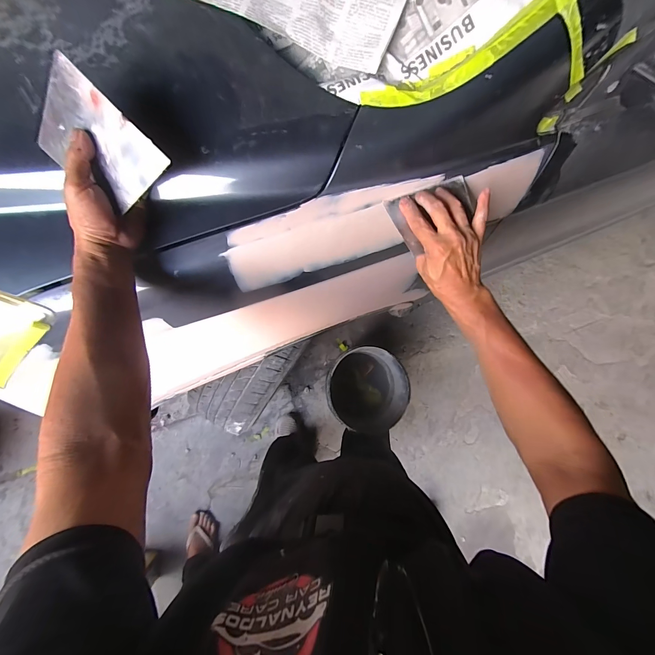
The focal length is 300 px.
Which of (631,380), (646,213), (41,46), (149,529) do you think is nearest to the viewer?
(41,46)

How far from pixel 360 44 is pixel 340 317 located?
0.400 meters

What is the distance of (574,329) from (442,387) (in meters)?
0.716

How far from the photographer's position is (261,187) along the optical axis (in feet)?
1.290

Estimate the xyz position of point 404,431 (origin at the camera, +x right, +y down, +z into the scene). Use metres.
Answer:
(0.335, 0.457, 1.324)

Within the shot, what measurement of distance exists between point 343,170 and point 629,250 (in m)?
2.049

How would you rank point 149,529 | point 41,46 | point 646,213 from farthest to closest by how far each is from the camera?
point 646,213 → point 149,529 → point 41,46

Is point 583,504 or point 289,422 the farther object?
point 289,422

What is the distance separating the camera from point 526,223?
3.068 feet

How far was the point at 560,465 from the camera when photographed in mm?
304

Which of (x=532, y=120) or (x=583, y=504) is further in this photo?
(x=532, y=120)

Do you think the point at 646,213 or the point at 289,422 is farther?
the point at 646,213

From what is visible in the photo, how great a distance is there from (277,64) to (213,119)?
0.360ft

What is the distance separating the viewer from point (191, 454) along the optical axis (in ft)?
4.200

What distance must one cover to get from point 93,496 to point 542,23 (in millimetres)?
626

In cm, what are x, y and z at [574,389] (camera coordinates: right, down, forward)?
(113.1, 28.2, 138.6)

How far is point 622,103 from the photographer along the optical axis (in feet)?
1.442

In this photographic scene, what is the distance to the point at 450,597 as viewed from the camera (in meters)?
0.213

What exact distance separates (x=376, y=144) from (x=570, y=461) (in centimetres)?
41.8

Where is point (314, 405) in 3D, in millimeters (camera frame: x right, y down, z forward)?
(-57, 353, 1362)

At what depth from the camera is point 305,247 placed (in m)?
0.432

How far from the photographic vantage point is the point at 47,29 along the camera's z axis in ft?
1.206

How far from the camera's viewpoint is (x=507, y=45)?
1.129 ft
